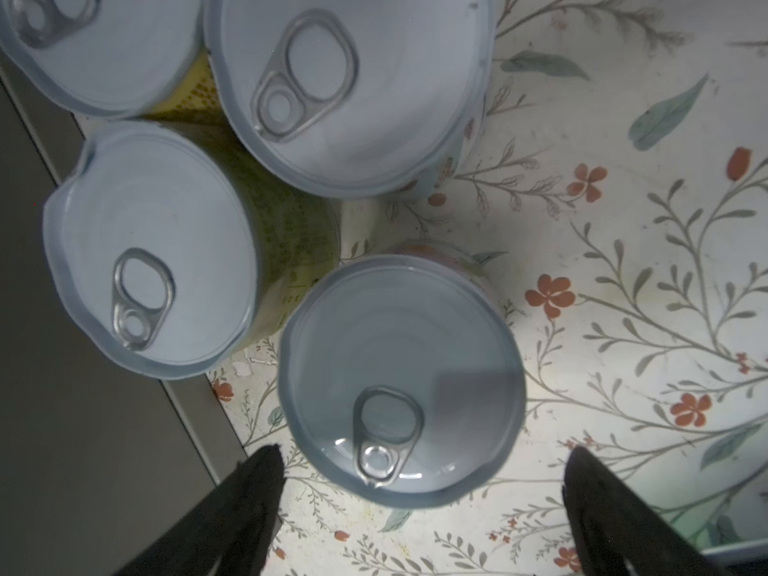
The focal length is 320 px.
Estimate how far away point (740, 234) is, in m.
0.13
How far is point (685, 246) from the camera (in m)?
0.13
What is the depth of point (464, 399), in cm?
9.4
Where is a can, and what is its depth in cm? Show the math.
Position in the image: (352, 85)
Endpoints: (220, 99), (484, 99)
Apparent size = 484 - 220 = 264 px
Real size ~ 7.1 cm
Depth = focal length * real size / apparent size = 320 * 7.1 / 264 = 8.6 cm
